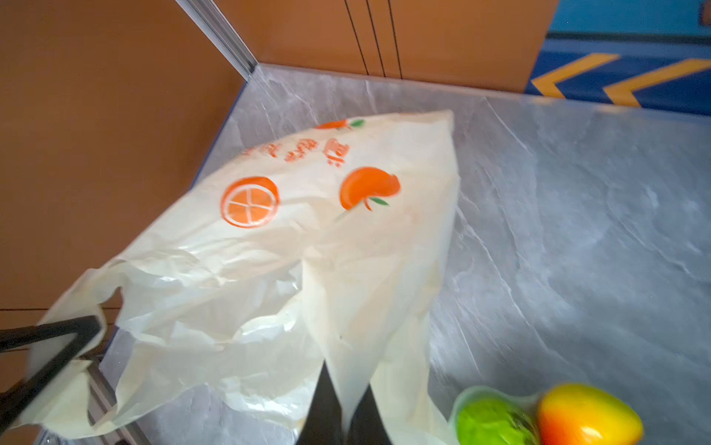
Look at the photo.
Input: What's the distance to the surface at 393,82 from the camera position, in inches? Reply in plain English.
Output: From the viewpoint of this photo, the surface at 393,82 is 18.0 in away.
Input: depth from camera for the surface at 453,314
[inches] Reply in plain English.
Output: In camera coordinates, the surface at 453,314 has a depth of 12.6 in.
Input: Determine whether the surface at 503,145 is located at a distance greater than 20 in from the camera. (yes/no)
Output: no
Input: If you stretched a string from the surface at 596,133 straight to the surface at 393,82, how long would it be, in inches? Reply in plain English.
Output: The direct distance between the surface at 596,133 and the surface at 393,82 works out to 11.9 in.
Input: Measure the surface at 503,145 to the surface at 358,362, straight line. [inches] Reply in plain English.
Output: The real-world distance between the surface at 503,145 and the surface at 358,362 is approximately 15.1 in.
Input: Say how far the surface at 453,314 is from the surface at 521,190. [inches] Reply in plain English.
Output: The direct distance between the surface at 453,314 and the surface at 521,190 works out to 7.1 in.
Input: So how far away from us is the surface at 596,133 in this picture, in inches? Reply in plain English.
Output: The camera sees the surface at 596,133 at a depth of 12.8 in.
Input: Is the surface at 607,164 nearer the camera than the surface at 358,362, or is it the reverse? Reply in plain English.
Output: In the depth comparison of the surface at 607,164 and the surface at 358,362, the closer one is the surface at 358,362.
